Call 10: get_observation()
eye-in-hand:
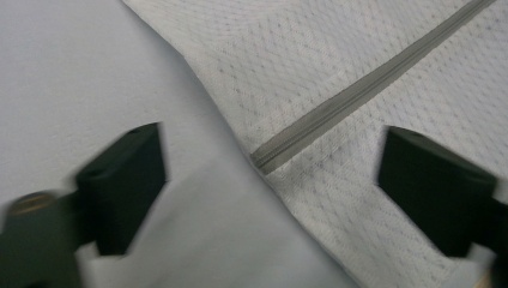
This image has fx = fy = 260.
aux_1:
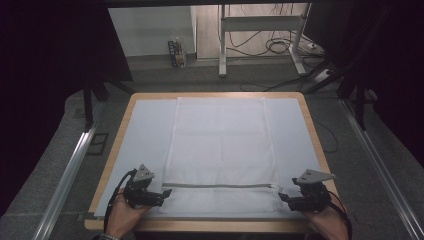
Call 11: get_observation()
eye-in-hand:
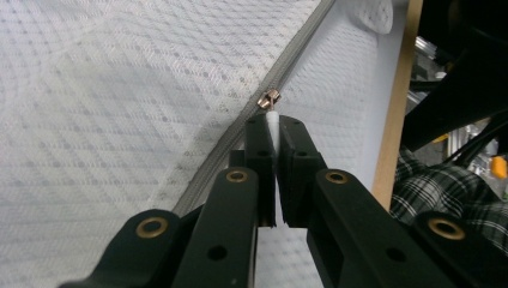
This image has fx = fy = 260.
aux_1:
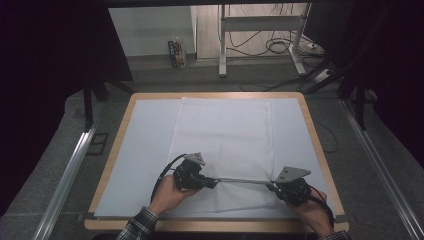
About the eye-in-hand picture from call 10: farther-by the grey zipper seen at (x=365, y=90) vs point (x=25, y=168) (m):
0.03
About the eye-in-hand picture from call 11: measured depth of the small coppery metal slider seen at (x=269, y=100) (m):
0.16
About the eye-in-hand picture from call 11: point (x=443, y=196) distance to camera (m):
0.28
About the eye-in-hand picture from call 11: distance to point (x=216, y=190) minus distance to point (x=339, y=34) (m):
-0.15
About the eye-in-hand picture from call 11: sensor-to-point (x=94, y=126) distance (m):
0.13
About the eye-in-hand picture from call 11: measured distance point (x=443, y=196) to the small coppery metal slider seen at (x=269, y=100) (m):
0.25
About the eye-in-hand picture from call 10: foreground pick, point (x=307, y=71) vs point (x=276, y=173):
point (x=276, y=173)
